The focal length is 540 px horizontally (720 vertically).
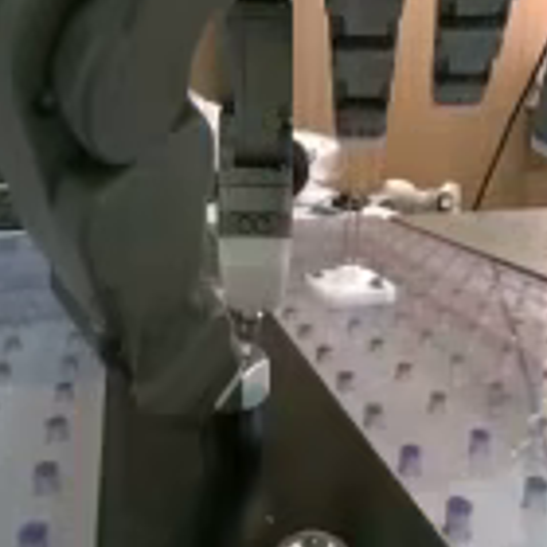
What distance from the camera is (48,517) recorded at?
136mm

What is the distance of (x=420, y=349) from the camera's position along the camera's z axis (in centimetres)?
22.4

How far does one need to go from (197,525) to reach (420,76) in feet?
10.183

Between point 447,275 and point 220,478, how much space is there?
9.32 inches

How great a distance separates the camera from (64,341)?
0.241 metres

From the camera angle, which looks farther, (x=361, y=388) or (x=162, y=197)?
(x=361, y=388)

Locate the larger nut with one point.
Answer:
[248,380]

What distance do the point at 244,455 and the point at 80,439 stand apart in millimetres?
58

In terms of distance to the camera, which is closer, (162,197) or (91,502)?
(162,197)

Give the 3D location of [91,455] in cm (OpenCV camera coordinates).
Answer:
(-5.2, 4.0, 16.0)

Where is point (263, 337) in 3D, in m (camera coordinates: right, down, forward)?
(-0.004, 0.020, 0.219)

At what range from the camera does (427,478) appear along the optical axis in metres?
0.143

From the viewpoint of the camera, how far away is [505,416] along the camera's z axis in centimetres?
17.0

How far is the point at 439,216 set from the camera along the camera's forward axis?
21.34 inches

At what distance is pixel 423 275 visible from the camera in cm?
33.2

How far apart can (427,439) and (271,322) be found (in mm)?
91

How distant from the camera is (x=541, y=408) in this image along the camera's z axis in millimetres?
174

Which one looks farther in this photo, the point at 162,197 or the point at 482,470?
the point at 482,470
